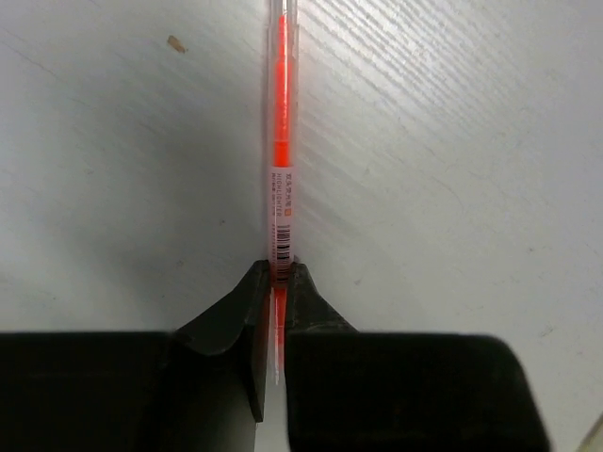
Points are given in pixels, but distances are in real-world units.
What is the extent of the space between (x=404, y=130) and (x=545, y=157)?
0.057m

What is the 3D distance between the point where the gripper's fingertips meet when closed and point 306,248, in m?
0.014

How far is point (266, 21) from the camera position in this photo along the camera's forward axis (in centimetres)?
11.6

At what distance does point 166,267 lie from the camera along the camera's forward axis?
0.150m

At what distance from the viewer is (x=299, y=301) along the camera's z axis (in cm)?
10.0

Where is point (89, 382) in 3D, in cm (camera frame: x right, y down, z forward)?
(-1.8, 1.3, 3.2)

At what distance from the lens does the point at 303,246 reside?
14.9 centimetres

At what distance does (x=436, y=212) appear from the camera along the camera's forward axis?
0.146m

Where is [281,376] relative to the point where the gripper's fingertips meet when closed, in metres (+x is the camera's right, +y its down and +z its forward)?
(-0.001, 0.053, 0.026)

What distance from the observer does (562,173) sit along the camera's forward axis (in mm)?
142

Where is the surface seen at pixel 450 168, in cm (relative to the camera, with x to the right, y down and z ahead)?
(5.9, -2.3, 13.9)

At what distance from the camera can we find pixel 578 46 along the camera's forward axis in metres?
0.124

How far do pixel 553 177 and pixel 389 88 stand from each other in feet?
0.248

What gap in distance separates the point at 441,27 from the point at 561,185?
7.9 cm

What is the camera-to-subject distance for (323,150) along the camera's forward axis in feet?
0.438

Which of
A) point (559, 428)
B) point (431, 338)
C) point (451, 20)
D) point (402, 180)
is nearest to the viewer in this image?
point (431, 338)

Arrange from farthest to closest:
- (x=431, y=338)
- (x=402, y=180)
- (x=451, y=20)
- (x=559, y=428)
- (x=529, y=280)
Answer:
1. (x=559, y=428)
2. (x=529, y=280)
3. (x=402, y=180)
4. (x=451, y=20)
5. (x=431, y=338)

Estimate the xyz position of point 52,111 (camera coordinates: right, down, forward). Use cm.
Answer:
(-8.2, -4.0, 12.3)

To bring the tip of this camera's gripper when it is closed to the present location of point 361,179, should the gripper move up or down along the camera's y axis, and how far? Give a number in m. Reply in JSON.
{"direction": "up", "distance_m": 0.036}

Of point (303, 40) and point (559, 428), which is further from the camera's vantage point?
point (559, 428)

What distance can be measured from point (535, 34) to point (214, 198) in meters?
0.123

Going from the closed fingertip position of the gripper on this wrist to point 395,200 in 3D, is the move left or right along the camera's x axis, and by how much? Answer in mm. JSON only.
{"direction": "right", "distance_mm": 44}

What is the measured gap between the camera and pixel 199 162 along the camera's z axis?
0.133 m

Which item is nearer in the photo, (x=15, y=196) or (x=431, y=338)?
(x=431, y=338)

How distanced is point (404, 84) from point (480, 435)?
0.391 ft

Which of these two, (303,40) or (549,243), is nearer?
(303,40)

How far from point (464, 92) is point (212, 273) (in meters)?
0.116
